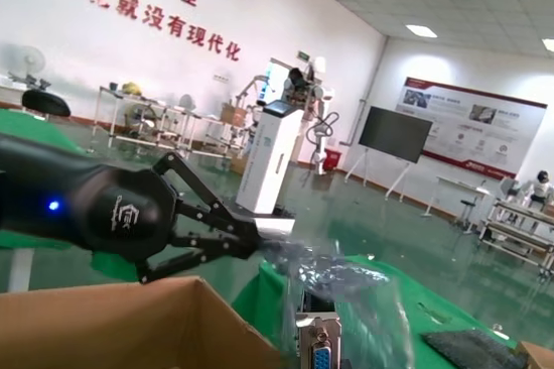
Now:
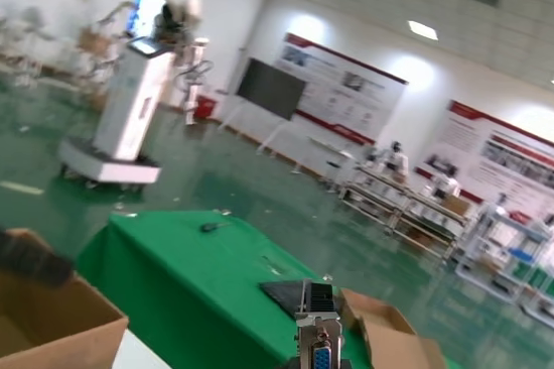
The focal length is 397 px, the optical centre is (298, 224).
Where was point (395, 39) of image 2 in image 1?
[528, 63]
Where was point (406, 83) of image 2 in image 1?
[545, 106]
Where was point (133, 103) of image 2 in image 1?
[270, 160]
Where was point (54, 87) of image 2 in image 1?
[203, 157]
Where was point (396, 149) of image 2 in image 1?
[543, 180]
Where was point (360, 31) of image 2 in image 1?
[485, 62]
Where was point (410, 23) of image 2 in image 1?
[545, 42]
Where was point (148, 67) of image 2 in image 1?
[282, 125]
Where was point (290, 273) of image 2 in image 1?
[453, 322]
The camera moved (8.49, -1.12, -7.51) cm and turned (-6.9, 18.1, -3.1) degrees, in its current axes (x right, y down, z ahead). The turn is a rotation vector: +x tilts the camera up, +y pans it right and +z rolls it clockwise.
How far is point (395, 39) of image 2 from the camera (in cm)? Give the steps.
Match in image 1: (528, 63)
Lens distortion: small
Corrected for the turn = (528, 63) rotated by (6.9, -18.1, 3.1) degrees = (398, 37)
Disparity in x = 398 - 395 = 3 px, too small to triangulate
Depth: about 761.7 cm
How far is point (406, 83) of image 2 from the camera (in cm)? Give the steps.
Match in image 1: (545, 106)
Lens distortion: small
Corrected for the turn = (545, 106) rotated by (6.9, -18.1, 3.1) degrees = (408, 80)
Disparity in y = 80 - 83 = -3 px, too small to triangulate
Depth: about 756.1 cm
